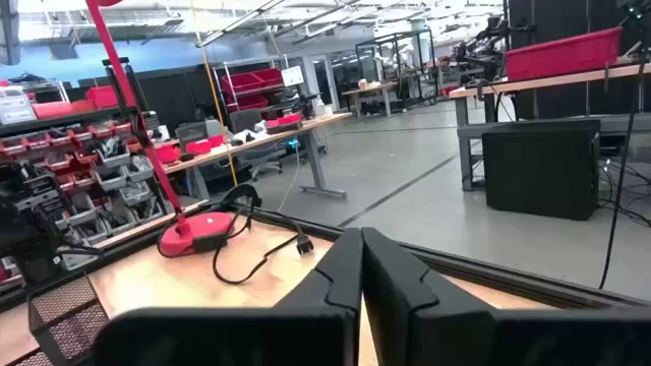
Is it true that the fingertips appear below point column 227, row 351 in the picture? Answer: No.
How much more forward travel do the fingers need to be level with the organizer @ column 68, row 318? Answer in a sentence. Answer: Ignoring sideways offset, the organizer @ column 68, row 318 is ahead of the fingertips along the approach axis by 147 mm.
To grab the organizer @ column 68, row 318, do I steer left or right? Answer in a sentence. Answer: Measured against the claw, the organizer @ column 68, row 318 lies left.
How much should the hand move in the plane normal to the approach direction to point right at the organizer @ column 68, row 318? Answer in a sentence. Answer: The in-plane displacement from the gripper axis to the organizer @ column 68, row 318 amounts to 255 mm to the left and 173 mm down.
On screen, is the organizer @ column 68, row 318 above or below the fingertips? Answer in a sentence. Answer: In the 2D image, the organizer @ column 68, row 318 is below the fingertips.
